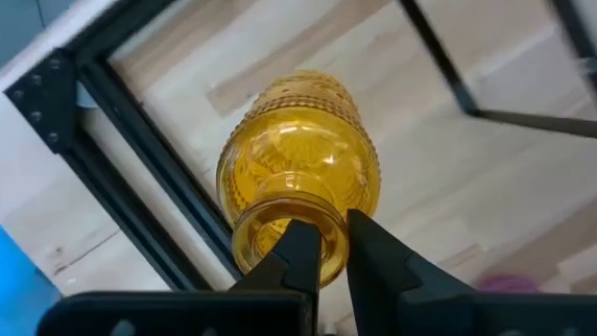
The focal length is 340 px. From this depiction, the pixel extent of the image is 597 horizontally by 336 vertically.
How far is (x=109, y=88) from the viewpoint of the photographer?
0.269 metres

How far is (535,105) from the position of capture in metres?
0.263

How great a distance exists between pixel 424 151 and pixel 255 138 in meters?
0.199

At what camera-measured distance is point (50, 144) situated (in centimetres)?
27.4

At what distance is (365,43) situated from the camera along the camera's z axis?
0.858ft

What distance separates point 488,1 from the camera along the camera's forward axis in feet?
0.814

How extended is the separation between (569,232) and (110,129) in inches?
15.92

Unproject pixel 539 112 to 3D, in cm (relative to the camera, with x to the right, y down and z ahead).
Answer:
(19.3, -4.5, 26.4)

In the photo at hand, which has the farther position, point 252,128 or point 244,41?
point 244,41

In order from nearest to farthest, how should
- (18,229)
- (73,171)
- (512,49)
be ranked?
(512,49), (73,171), (18,229)

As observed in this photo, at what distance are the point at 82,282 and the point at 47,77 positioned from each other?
7.67 inches

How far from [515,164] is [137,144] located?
1.021ft

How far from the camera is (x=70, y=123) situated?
0.271 meters

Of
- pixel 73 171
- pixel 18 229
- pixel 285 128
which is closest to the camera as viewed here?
pixel 285 128

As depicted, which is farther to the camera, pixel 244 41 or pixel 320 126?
pixel 244 41

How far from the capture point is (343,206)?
0.385 feet

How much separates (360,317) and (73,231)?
32.4cm

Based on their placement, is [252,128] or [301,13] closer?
[252,128]

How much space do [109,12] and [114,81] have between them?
0.171ft

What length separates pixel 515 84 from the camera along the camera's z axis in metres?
0.260

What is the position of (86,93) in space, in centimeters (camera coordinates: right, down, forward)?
(-16.8, -5.9, 26.9)

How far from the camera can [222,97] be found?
0.280 metres

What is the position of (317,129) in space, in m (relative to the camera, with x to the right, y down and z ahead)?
(0.007, -0.013, 0.118)
